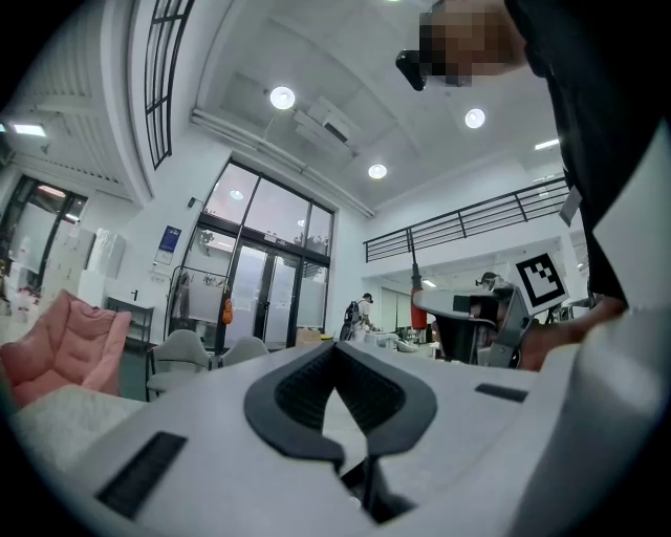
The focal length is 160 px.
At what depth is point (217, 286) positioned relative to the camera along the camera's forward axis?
8.835ft

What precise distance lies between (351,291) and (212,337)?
12.503 feet

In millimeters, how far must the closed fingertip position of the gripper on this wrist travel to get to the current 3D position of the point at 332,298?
4314

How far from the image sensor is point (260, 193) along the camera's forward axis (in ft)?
12.02

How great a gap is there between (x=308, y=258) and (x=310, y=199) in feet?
6.27

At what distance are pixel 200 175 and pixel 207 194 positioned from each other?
0.47 m

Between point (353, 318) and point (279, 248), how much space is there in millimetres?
2410

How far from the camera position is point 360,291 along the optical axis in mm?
5131

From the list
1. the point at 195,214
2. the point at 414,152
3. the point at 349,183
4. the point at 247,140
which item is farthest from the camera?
the point at 349,183

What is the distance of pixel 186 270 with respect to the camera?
2297 millimetres

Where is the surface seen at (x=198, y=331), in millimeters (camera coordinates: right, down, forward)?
(-2537, 1255, 2305)

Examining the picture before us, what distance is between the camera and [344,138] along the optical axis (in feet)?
9.70

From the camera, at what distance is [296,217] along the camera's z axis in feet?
14.19

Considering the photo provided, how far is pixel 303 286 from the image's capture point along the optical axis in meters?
4.15

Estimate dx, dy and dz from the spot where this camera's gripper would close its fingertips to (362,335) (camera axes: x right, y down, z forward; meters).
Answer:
(0.572, 1.382, 2.953)

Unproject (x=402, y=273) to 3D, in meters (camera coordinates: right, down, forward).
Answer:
(2.128, 0.248, 4.713)

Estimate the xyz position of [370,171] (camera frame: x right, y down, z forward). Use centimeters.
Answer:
(105.1, -269.5, 409.3)

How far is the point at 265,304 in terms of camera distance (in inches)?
132.81

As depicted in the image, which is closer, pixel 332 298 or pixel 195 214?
pixel 195 214

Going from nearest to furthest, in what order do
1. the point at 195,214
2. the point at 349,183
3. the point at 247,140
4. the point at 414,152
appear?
the point at 195,214, the point at 247,140, the point at 414,152, the point at 349,183

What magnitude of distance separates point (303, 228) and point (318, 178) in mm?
1515

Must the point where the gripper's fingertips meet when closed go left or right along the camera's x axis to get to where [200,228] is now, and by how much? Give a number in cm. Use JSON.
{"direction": "left", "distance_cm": 271.2}

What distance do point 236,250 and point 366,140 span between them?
4.63 m

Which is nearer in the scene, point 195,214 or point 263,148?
point 195,214

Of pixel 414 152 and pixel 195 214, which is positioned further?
pixel 414 152

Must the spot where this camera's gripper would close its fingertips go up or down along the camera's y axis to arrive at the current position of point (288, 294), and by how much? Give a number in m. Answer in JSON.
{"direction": "down", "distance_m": 0.665}

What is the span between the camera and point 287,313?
371.0cm
